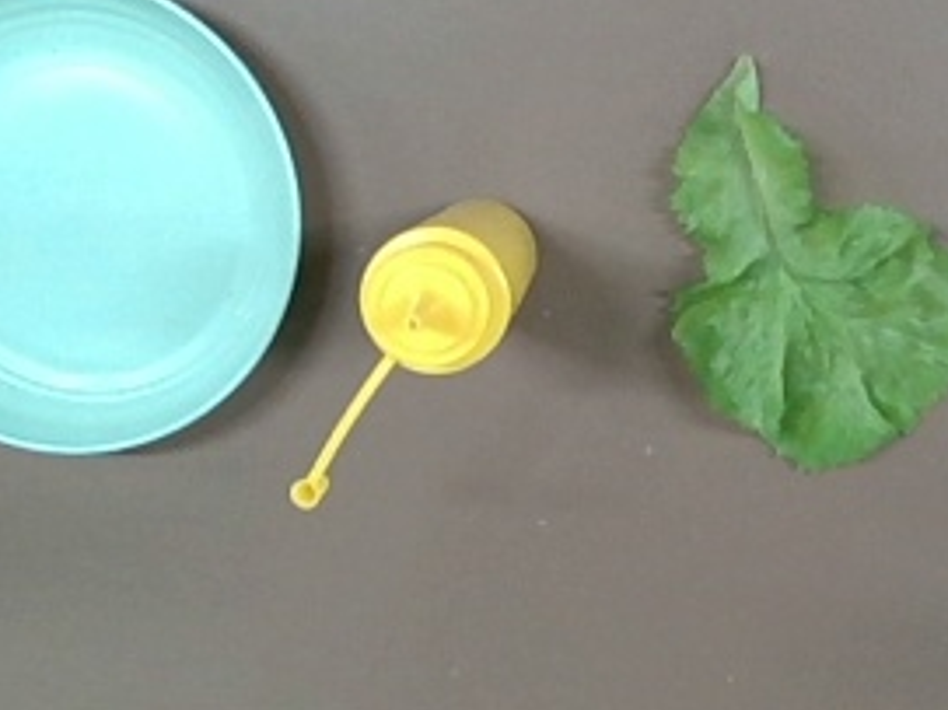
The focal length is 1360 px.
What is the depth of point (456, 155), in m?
0.56
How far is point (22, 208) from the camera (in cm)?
56.5
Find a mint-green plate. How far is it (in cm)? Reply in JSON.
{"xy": [57, 201], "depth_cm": 56.5}
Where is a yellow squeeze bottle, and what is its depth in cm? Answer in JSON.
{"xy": [446, 281], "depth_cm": 42.0}
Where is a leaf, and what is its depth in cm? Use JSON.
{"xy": [827, 327], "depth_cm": 56.2}
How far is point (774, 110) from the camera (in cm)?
55.9
